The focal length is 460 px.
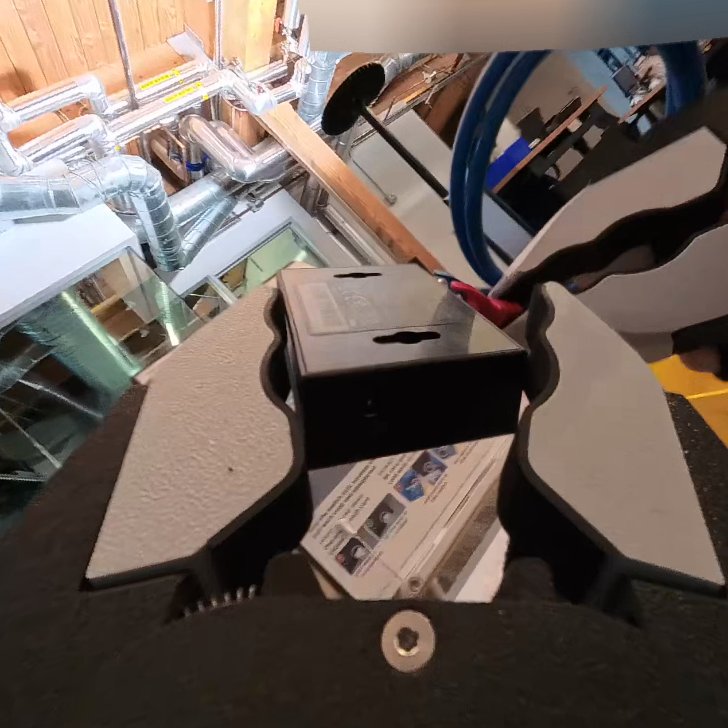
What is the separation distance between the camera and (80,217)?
2.740 metres

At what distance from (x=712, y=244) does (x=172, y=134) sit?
3923 mm

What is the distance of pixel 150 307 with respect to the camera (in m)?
3.872

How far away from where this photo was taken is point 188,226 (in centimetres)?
372.7

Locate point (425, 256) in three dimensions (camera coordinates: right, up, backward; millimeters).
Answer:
(461, 805, -3287)

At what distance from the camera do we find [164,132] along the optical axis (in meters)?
3.670

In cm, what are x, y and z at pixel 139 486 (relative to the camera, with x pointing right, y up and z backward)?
(-3.3, -1.7, -7.6)

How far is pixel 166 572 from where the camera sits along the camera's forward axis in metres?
0.066

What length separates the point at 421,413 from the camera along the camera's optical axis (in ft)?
0.351

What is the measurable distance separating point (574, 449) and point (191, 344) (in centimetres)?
7.9

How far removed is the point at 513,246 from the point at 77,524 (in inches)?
45.26

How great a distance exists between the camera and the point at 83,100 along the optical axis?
2777mm

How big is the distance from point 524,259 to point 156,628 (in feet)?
0.468

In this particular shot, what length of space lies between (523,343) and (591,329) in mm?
50

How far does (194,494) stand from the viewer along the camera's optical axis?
74 mm

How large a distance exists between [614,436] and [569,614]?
0.035 metres

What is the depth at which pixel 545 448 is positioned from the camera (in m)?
0.076

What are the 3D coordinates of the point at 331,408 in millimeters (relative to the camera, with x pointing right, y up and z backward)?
(-6, -9, -102)
